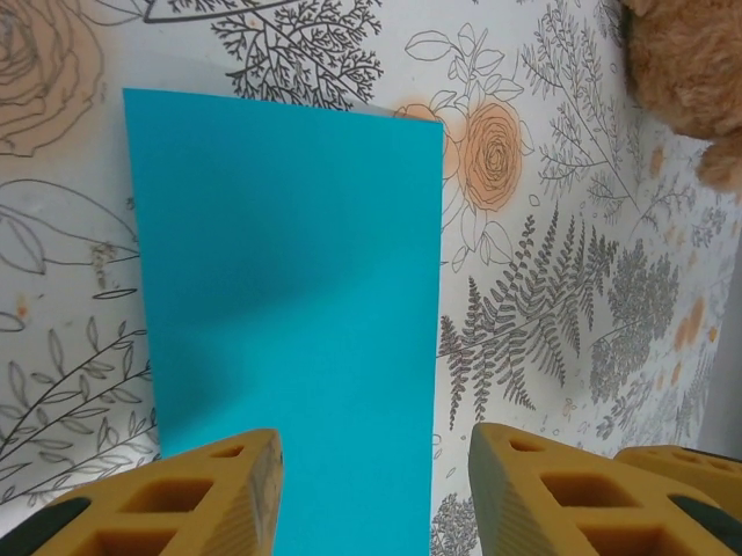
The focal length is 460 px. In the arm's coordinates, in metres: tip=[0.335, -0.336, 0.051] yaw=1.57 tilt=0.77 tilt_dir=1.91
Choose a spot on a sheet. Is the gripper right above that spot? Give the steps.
Sheet: pixel (554, 156)
Where the gripper would land: (277, 388)
Gap right in the image ~ 0.140 m
Gap up in the image ~ 0.062 m
Image right, in the arm's axes = (cos(yaw), sin(yaw)) = (cos(1.57), sin(1.57)) = (0.001, 1.000)
Image up, in the arm's axes = (-sin(yaw), cos(yaw)) = (-1.000, 0.001)
Move = gap right * image right + gap up * image up = 0.140 * (0.001, 1.000) + 0.062 * (-1.000, 0.001) = (-0.062, 0.140) m
New position = tip + move = (0.335, -0.336) + (-0.062, 0.140) = (0.273, -0.196) m
Distance to move = sqrt((-0.062)**2 + 0.140**2) = 0.153 m
Lined up (within 0.02 m)? 0.153 >= 0.02, so no
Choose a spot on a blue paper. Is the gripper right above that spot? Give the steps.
Blue paper: pixel (290, 219)
Where the gripper would land: (277, 388)
Gap right in the image ~ 0.006 m
Gap up in the image ~ 0.044 m
Image right, in the arm's axes = (cos(yaw), sin(yaw)) = (cos(1.57), sin(1.57)) = (0.001, 1.000)
Image up, in the arm's axes = (-sin(yaw), cos(yaw)) = (-1.000, 0.001)
Move = gap right * image right + gap up * image up = 0.006 * (0.001, 1.000) + 0.044 * (-1.000, 0.001) = (-0.044, 0.006) m
New position = tip + move = (0.335, -0.336) + (-0.044, 0.006) = (0.291, -0.330) m
Distance to move = sqrt((-0.044)**2 + 0.006**2) = 0.044 m
Lined up (within 0.02 m)? 0.044 >= 0.02, so no
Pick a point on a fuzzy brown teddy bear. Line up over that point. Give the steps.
Fuzzy brown teddy bear: pixel (684, 52)
Where the gripper would land: (277, 388)
Gap right in the image ~ 0.182 m
Gap up in the image ~ 0.104 m
Image right, in the arm's axes = (cos(yaw), sin(yaw)) = (cos(1.57), sin(1.57)) = (0.001, 1.000)
Image up, in the arm's axes = (-sin(yaw), cos(yaw)) = (-1.000, 0.001)
Move = gap right * image right + gap up * image up = 0.182 * (0.001, 1.000) + 0.104 * (-1.000, 0.001) = (-0.104, 0.182) m
New position = tip + move = (0.335, -0.336) + (-0.104, 0.182) = (0.231, -0.154) m
Distance to move = sqrt((-0.104)**2 + 0.182**2) = 0.210 m
Lined up before the move (within 0.02 m)? 0.210 >= 0.02, so no
